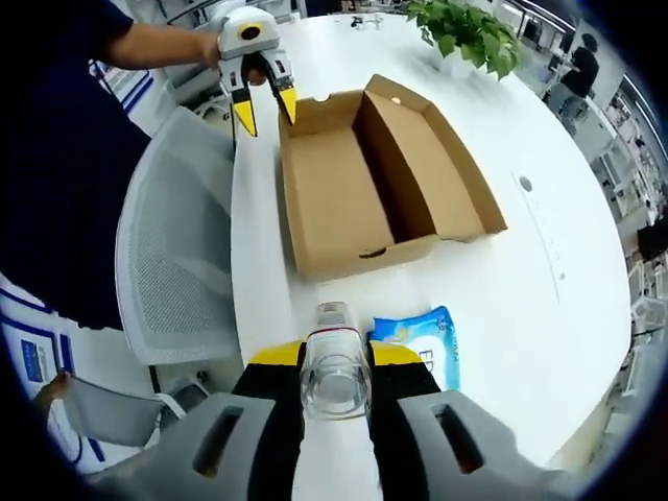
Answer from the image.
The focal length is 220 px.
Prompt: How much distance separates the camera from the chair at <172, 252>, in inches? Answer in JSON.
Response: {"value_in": 10.1}

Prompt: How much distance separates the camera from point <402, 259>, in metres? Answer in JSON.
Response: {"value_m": 0.267}

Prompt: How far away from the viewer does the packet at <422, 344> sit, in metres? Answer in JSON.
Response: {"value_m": 0.226}

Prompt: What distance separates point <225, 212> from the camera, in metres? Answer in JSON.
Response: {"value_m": 0.387}

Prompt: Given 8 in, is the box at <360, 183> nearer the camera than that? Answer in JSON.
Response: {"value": false}

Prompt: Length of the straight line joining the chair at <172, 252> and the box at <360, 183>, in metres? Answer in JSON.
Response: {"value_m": 0.313}

